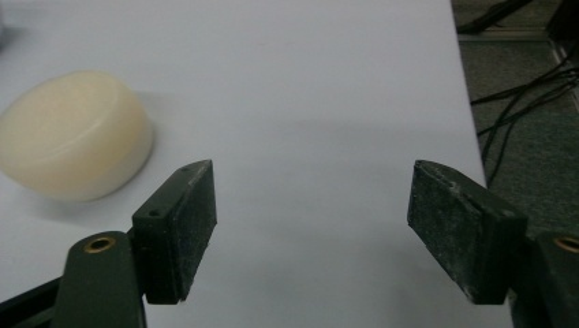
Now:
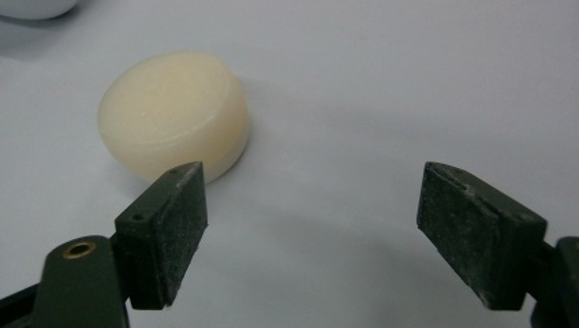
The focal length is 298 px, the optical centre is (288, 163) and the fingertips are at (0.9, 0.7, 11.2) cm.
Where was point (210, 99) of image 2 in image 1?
[98, 110]
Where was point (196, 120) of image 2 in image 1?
[82, 131]
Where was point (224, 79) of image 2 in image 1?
[113, 91]
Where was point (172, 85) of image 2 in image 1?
[62, 102]
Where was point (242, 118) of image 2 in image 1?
[138, 126]
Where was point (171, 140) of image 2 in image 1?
[57, 151]
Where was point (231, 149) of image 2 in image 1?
[126, 156]
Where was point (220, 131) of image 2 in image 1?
[109, 139]
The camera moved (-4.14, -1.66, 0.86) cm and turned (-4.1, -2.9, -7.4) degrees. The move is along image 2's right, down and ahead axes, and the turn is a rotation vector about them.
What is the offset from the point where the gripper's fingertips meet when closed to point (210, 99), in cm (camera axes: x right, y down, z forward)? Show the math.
Match in image 1: (98, 110)
Lens distortion: small
Without the rotation = (98, 110) rotated by (4.1, 2.9, 7.4) degrees = (125, 67)
Parallax in x = 125 - 210 = -85 px
Pixels from centre = 125 - 288 = -163 px
Depth = (focal length × move right - pixels from centre × move ahead) / parallax = (298 × (-4.14) - (-163) × 0.86) / (-85) = (-1233.72 - (-140.18)) / (-85) = -1093.54 / (-85) = 12.9 cm
Right of the camera = (x - centre x) × depth / focal length = (210 - 288) × 12.9 / 298 = -3.4 cm
Down from the camera = (y - centre y) × depth / focal length = (99 - 163) × 12.9 / 298 = -2.8 cm
Offset = (right, down, depth) - fingertips = (-3.4, -2.8, 12.9) - (0.9, 0.7, 11.2) = (-4.3, -3.5, 1.7) cm
Between the fingers? no
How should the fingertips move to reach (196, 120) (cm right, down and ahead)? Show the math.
Match in image 1: (82, 131)
Lens distortion: small
Without the rotation = (82, 131) rotated by (4.1, 2.9, 7.4) degrees = (108, 86)
Parallax in x = 108 - 196 = -88 px
Pixels from centre = 108 - 288 = -180 px
Depth = (focal length × move right - pixels from centre × move ahead) / parallax = (298 × (-4.14) - (-180) × 0.86) / (-88) = (-1233.72 - (-154.8)) / (-88) = -1078.92 / (-88) = 12.3 cm
Right of the camera = (x - centre x) × depth / focal length = (196 - 288) × 12.3 / 298 = -3.8 cm
Down from the camera = (y - centre y) × depth / focal length = (120 - 163) × 12.3 / 298 = -1.8 cm
Offset = (right, down, depth) - fingertips = (-3.8, -1.8, 12.3) - (0.9, 0.7, 11.2) = (-4.7, -2.5, 1.1) cm
Between the fingers? no
